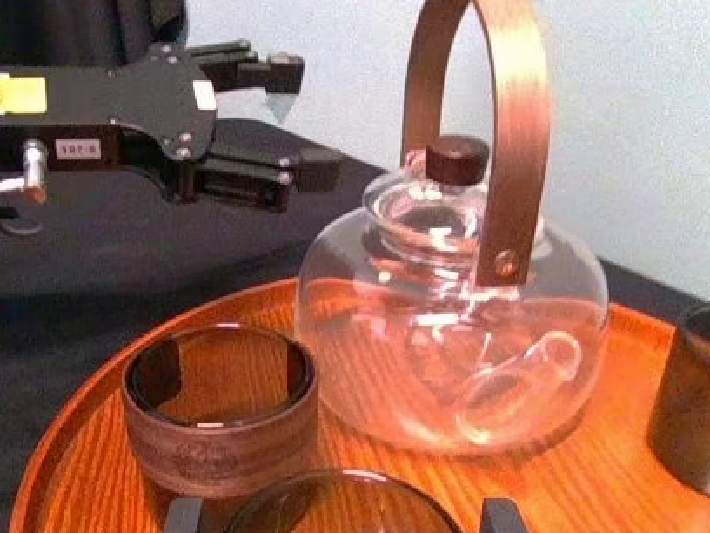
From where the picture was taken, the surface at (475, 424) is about 26.9 cm away.
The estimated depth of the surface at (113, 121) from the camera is 29.2 cm.
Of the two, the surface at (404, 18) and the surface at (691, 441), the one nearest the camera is the surface at (691, 441).
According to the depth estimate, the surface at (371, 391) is 28.2 cm from the camera.
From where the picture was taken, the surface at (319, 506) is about 19.7 cm away.
